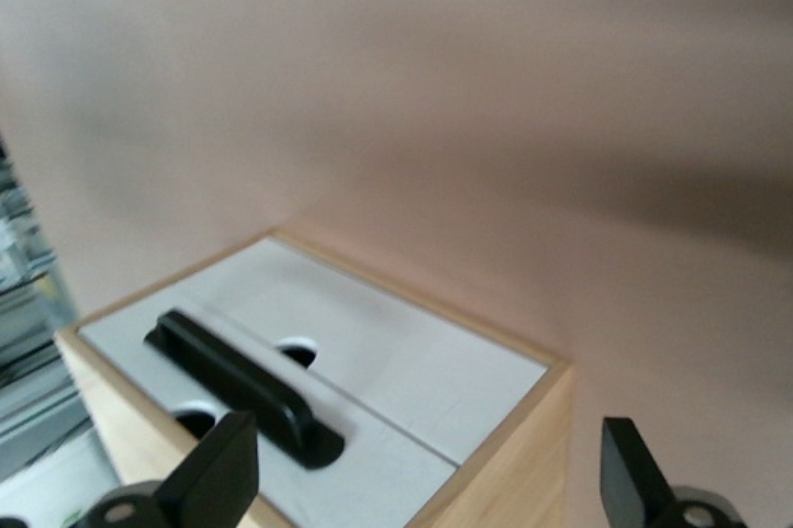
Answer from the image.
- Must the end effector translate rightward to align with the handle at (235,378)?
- no
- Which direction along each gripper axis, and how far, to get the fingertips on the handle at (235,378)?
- left 13.8 cm, down 6.8 cm and forward 19.9 cm
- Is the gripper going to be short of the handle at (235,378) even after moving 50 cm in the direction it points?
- no
